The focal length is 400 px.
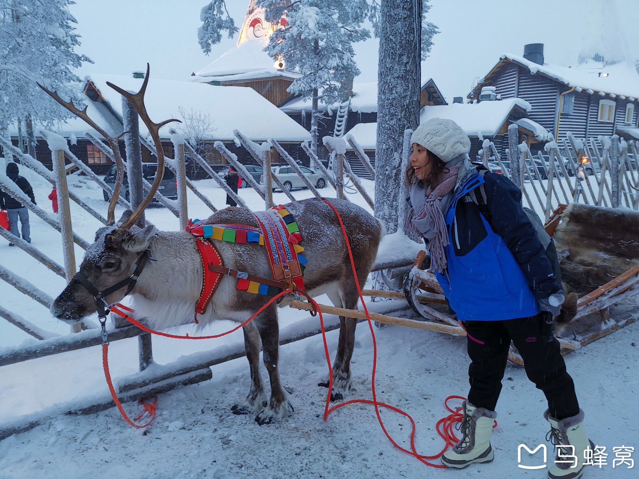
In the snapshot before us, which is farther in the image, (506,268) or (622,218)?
(622,218)

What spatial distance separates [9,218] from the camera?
750cm

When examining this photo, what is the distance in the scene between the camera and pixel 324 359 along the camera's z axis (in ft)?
12.2

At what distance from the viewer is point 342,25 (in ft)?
69.1

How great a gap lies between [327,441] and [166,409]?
1.18 meters

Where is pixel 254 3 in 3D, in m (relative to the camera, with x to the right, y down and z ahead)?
(-4.41, -15.94, 27.34)

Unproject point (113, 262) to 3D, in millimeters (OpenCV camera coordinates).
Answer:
(-1206, 136, 2365)

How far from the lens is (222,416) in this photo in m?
2.87

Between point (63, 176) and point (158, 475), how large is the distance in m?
2.71

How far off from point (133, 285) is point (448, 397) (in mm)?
2356

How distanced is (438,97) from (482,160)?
2014cm

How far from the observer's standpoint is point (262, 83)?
28.2 m

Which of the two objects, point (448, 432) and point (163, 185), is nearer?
point (448, 432)

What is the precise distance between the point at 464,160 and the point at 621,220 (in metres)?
3.28

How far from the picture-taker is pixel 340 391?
125 inches

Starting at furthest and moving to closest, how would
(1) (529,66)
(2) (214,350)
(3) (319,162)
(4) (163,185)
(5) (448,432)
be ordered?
(1) (529,66) → (4) (163,185) → (3) (319,162) → (2) (214,350) → (5) (448,432)

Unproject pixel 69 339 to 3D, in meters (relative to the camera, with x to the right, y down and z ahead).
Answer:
(-1.71, 0.69, 2.77)

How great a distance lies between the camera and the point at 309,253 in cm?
293

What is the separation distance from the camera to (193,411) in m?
2.91

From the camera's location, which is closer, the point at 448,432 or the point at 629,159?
the point at 448,432

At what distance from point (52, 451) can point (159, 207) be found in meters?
9.34

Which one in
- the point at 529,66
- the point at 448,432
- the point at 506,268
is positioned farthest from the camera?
the point at 529,66

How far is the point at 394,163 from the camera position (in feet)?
16.1
